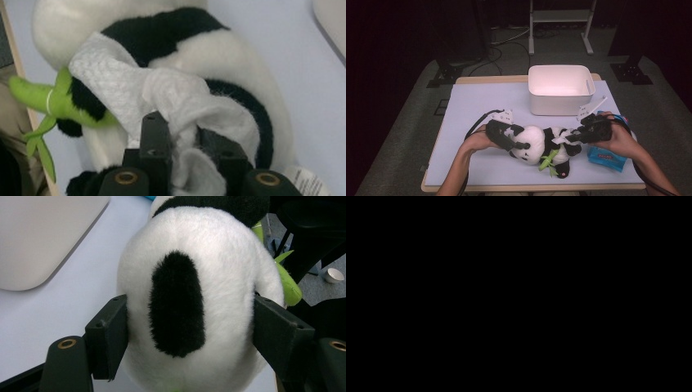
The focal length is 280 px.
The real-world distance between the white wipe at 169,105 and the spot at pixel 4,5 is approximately 0.305 meters.
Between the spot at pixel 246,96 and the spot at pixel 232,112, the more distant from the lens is the spot at pixel 246,96.
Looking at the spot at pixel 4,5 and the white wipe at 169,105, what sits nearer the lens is the white wipe at 169,105.
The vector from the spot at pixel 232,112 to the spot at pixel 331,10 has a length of 0.218 meters.
